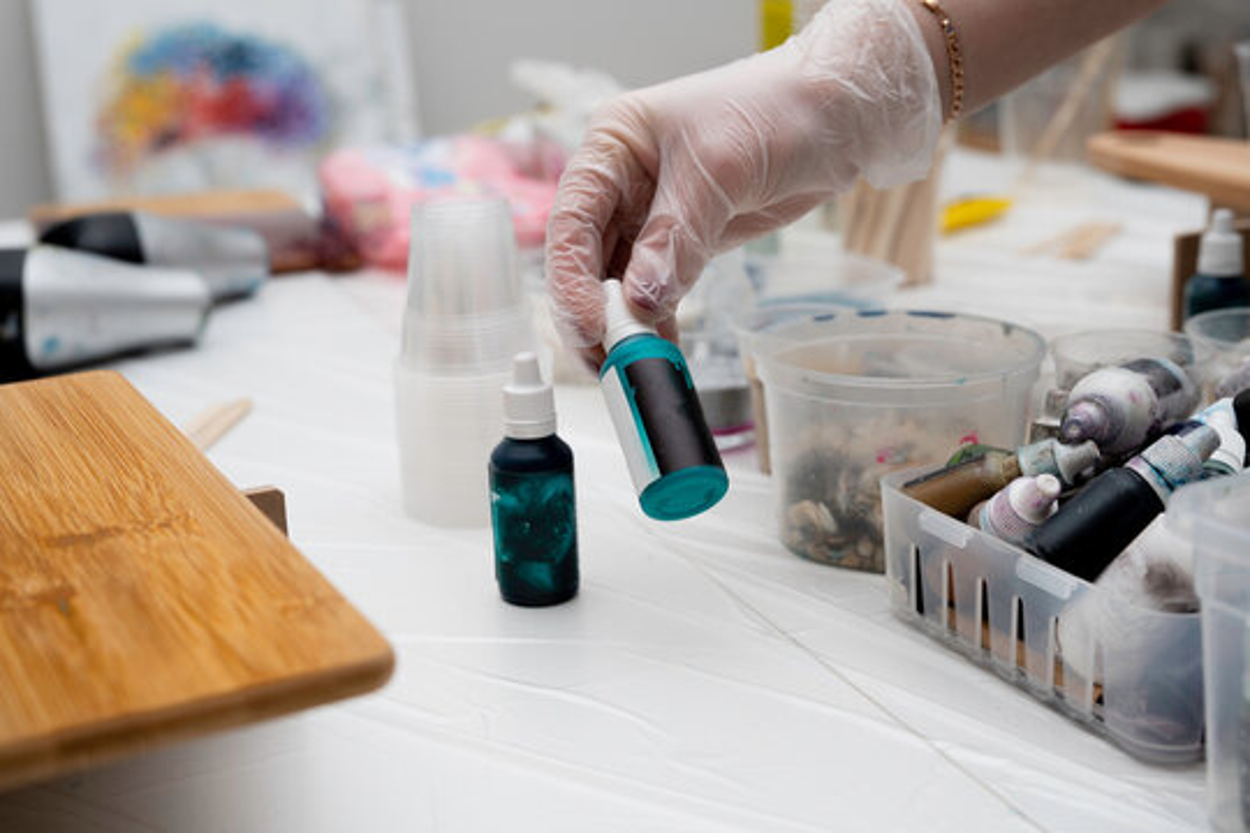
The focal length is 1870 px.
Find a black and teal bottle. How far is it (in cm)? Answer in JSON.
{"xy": [533, 496], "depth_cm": 77.0}
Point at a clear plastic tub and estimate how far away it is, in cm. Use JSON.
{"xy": [1049, 630], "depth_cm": 69.7}
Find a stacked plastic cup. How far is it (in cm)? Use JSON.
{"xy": [457, 355], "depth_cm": 85.5}
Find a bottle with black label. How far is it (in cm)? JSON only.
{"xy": [658, 417], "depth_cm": 71.3}
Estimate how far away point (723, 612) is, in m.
0.798
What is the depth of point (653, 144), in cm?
85.4
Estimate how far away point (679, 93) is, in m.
0.845
